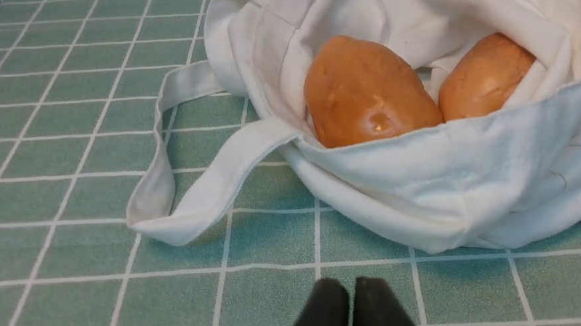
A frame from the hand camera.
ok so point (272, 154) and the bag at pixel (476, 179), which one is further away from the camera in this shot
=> point (272, 154)
